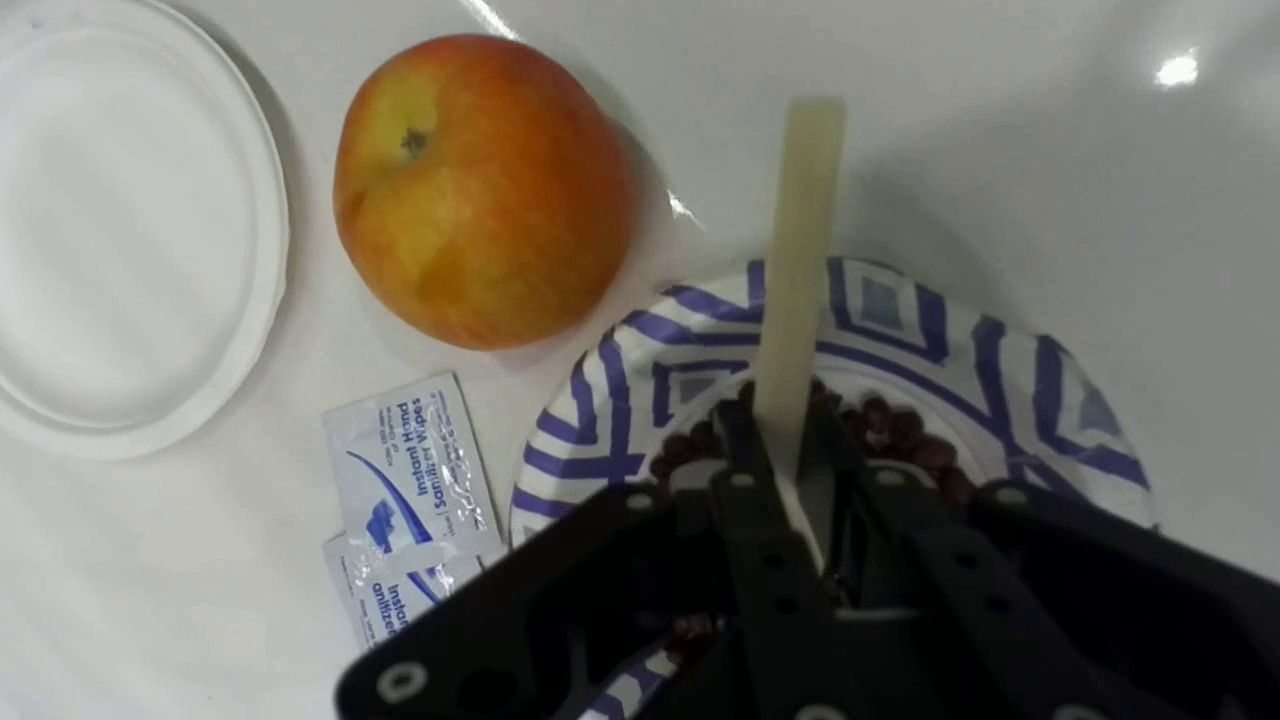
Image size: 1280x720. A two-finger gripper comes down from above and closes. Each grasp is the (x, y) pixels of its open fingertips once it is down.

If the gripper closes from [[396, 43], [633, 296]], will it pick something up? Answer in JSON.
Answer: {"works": true}

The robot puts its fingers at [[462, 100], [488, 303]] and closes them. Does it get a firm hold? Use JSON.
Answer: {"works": false, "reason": "too_narrow"}

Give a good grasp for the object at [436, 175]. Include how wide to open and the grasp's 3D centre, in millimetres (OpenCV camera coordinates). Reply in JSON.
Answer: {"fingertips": [[439, 367], [550, 24]], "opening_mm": 90, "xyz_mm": [-38, -41, 185]}

